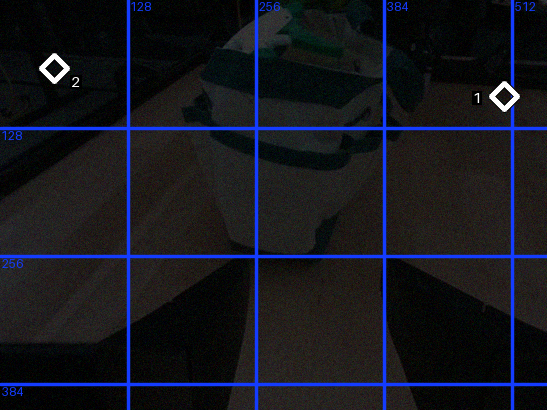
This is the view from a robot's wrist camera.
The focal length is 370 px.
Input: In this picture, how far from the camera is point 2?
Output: approx. 3415 millimeters
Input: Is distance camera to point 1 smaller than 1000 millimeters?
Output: yes
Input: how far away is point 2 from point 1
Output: approx. 3858 millimeters
